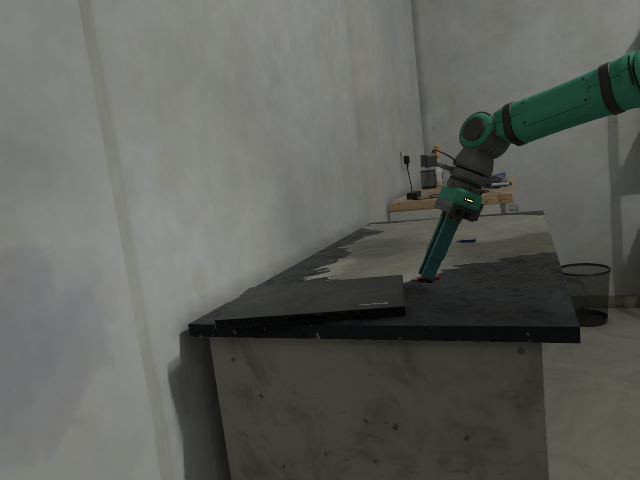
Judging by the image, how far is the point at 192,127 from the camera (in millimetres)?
1039

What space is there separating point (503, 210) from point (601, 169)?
1154 millimetres

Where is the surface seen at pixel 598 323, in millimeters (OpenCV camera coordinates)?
(1445, 433, 2671)

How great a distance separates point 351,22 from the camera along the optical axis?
6.724 feet

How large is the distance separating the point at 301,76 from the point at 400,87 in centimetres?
117.3

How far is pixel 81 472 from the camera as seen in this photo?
0.67 metres

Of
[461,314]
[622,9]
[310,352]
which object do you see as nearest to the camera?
[461,314]

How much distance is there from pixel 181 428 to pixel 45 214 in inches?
19.73

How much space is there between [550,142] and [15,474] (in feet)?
9.66

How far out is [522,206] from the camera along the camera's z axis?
118.25 inches

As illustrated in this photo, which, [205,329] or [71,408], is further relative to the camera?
[205,329]

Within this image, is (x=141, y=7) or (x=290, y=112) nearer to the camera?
(x=141, y=7)

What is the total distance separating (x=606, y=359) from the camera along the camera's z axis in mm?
2281

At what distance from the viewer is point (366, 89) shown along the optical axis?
83.11 inches

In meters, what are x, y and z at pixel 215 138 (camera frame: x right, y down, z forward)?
(-0.226, -0.220, 1.115)

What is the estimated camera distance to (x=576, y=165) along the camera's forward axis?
286.5cm

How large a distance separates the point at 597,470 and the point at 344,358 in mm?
1140

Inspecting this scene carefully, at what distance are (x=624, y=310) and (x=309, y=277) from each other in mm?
2390

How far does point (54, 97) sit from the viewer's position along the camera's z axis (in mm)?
662

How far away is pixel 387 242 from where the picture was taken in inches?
62.46

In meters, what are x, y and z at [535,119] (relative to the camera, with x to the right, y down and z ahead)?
(0.355, -0.198, 0.847)

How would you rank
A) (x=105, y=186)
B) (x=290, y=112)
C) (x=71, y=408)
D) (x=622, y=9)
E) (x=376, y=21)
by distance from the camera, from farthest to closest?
1. (x=622, y=9)
2. (x=376, y=21)
3. (x=290, y=112)
4. (x=105, y=186)
5. (x=71, y=408)
